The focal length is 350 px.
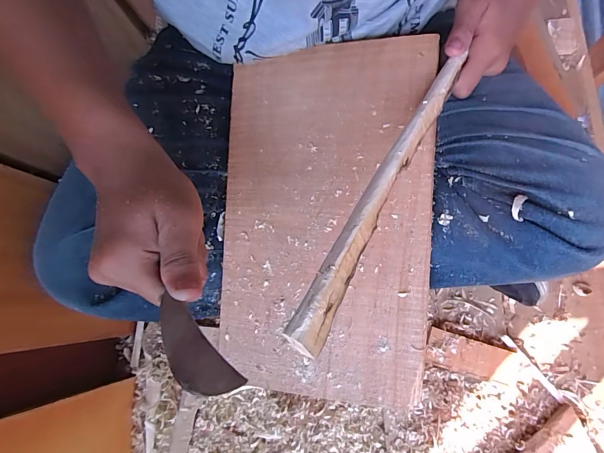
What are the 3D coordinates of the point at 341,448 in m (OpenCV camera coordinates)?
(0.053, 0.288, 0.454)

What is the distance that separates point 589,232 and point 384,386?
20.5 centimetres

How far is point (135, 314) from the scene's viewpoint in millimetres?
368

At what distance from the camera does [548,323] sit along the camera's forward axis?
0.449 metres

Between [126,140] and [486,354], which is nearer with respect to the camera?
[126,140]

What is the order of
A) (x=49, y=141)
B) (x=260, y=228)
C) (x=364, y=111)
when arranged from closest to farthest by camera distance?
(x=364, y=111)
(x=260, y=228)
(x=49, y=141)

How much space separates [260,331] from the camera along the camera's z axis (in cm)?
34.3

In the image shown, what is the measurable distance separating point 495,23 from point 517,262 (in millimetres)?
207

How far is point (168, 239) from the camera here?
212 millimetres

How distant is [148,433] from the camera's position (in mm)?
475

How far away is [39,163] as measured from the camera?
1.267ft

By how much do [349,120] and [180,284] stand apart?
20.8cm

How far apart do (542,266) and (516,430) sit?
287 millimetres

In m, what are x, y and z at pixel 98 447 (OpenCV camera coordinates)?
(-0.229, 0.252, 0.428)

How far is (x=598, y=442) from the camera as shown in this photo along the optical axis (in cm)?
41.0

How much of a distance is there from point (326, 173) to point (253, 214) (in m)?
0.084

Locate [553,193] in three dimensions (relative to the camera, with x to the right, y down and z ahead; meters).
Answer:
(0.197, -0.026, 0.255)

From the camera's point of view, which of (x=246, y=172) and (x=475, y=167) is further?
(x=246, y=172)

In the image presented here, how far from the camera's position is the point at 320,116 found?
1.076ft

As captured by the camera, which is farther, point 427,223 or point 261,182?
point 261,182

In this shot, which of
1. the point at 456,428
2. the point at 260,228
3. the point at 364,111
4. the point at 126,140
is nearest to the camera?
the point at 126,140

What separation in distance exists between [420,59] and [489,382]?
15.82 inches

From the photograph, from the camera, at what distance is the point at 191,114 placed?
14.79 inches
